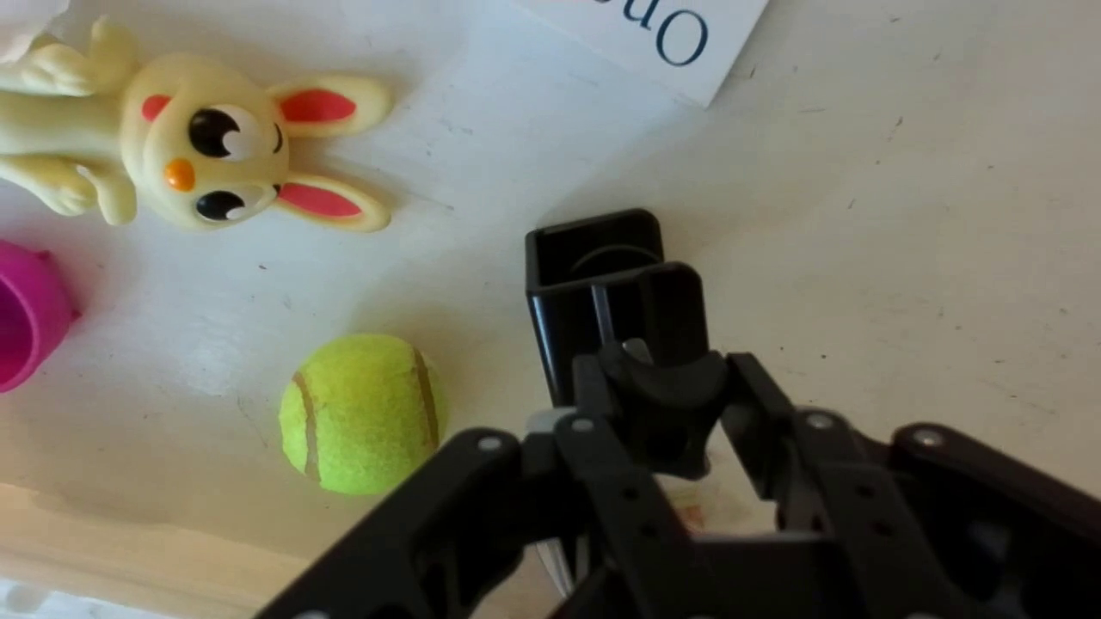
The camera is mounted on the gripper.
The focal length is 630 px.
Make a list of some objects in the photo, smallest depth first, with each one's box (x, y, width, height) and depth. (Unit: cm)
yellow rabbit toy: [0, 18, 391, 213], 19.6 cm
yellow tennis ball: [280, 334, 167, 160], 21.9 cm
white card: [515, 0, 252, 107], 22.0 cm
pink plastic cup: [0, 241, 77, 152], 22.4 cm

